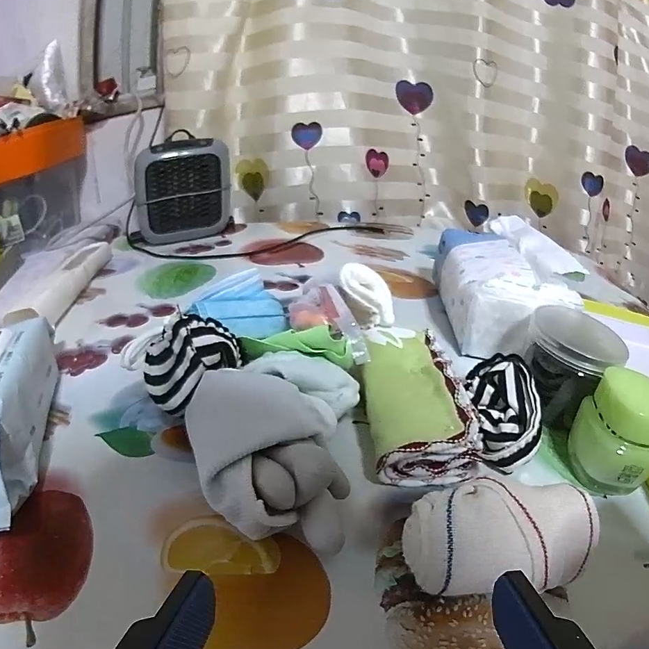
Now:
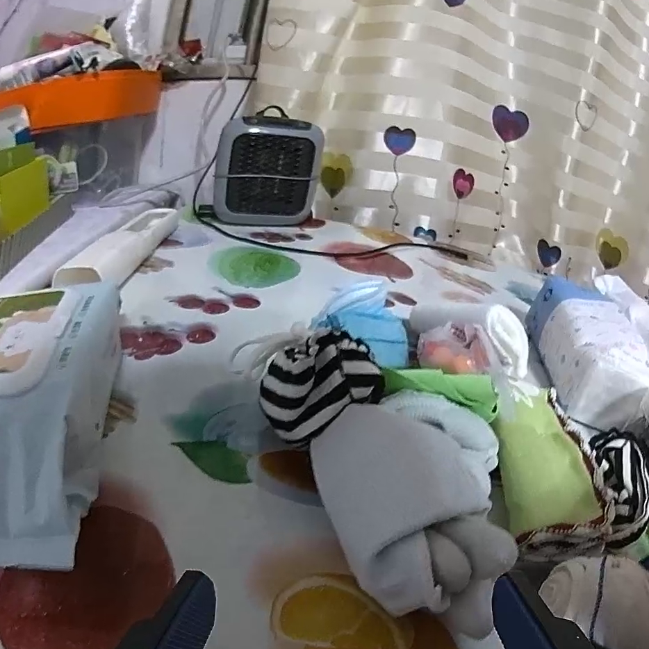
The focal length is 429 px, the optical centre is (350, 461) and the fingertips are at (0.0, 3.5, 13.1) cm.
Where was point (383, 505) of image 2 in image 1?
[217, 442]
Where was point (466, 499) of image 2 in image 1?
[288, 427]
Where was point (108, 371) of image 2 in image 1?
[42, 387]
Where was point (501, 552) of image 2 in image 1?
[315, 464]
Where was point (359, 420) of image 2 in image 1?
[210, 382]
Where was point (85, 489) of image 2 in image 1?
[24, 476]
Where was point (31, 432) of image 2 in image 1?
out of view
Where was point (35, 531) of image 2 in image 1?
out of view
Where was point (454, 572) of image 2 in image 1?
[276, 488]
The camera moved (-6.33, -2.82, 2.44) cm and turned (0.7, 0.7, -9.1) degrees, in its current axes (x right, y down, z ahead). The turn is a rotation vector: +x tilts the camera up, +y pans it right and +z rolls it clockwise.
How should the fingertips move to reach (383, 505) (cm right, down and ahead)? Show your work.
Same point in image 1: (217, 442)
Lens distortion: small
With the camera's turn undone = (217, 442) rotated by (-0.7, -0.7, 9.1) degrees = (216, 426)
Shift in x = 216 − 383 = -167 px
Pixels from centre = 216 − 350 = -134 px
Depth = (focal length × move right − pixels from centre × move ahead) ÷ shift = (429 × (-6.33) − (-134) × 2.44) ÷ (-167) = (-2715.57 − (-326.96)) ÷ (-167) = -2388.61 ÷ (-167) = 14.3 cm
Right of the camera = (x − centre x) × depth ÷ focal length = (383 − 350) × 14.3 ÷ 429 = 1.1 cm
Down from the camera = (y − centre y) × depth ÷ focal length = (505 − 461) × 14.3 ÷ 429 = 1.5 cm
From the fingertips = (right, down, depth) − fingertips = (1.1, 1.5, 14.3) − (0.0, 3.5, 13.1) = (1.1, -2.0, 1.2) cm
Between the fingers? no
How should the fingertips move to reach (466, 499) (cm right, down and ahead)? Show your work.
Same point in image 1: (288, 427)
Lens distortion: small
With the camera's turn undone = (288, 427) rotated by (-0.7, -0.7, 9.1) degrees = (288, 422)
Shift in x = 288 − 466 = -178 px
Pixels from centre = 288 − 350 = -62 px
Depth = (focal length × move right − pixels from centre × move ahead) ÷ shift = (429 × (-6.33) − (-62) × 2.44) ÷ (-178) = (-2715.57 − (-151.28)) ÷ (-178) = -2564.29 ÷ (-178) = 14.4 cm
Right of the camera = (x − centre x) × depth ÷ focal length = (466 − 350) × 14.4 ÷ 429 = 3.9 cm
Down from the camera = (y − centre y) × depth ÷ focal length = (499 − 461) × 14.4 ÷ 429 = 1.3 cm
From the fingertips = (right, down, depth) − fingertips = (3.9, 1.3, 14.4) − (0.0, 3.5, 13.1) = (3.9, -2.2, 1.3) cm
Between the fingers? no
